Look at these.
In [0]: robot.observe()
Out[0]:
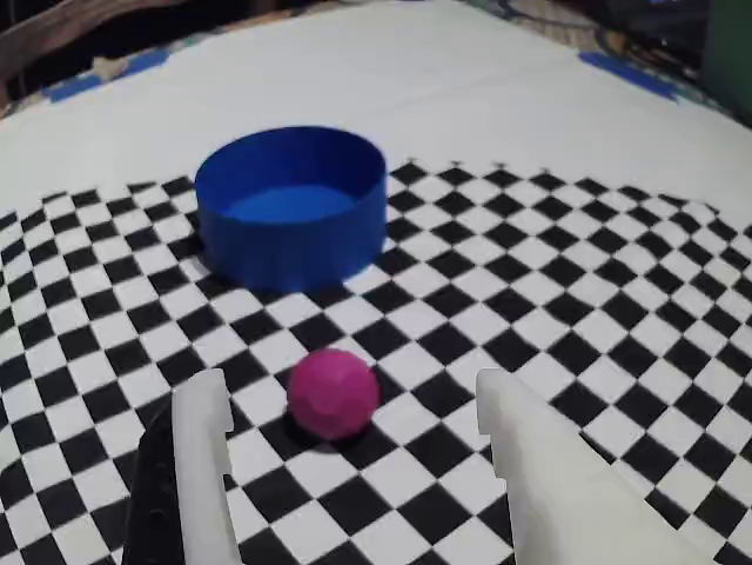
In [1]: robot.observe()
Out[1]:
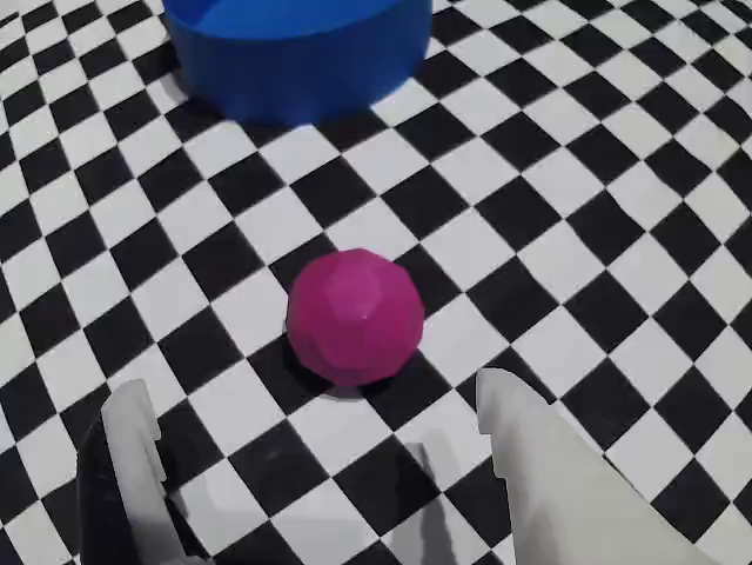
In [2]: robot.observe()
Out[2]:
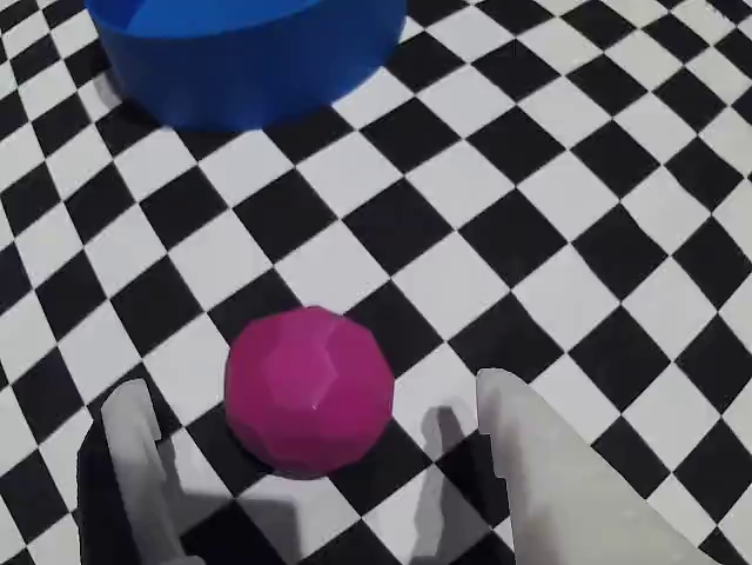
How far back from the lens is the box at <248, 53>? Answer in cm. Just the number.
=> 14.1
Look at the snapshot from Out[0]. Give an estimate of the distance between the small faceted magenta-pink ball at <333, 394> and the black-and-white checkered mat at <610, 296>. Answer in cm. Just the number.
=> 15.6
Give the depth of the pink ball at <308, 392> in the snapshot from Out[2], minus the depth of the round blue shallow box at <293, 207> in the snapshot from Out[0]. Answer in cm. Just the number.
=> -25.1
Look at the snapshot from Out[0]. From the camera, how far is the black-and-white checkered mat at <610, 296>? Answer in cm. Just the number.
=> 31.0
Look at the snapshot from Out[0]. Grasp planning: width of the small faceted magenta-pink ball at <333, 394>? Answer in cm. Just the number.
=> 3.2
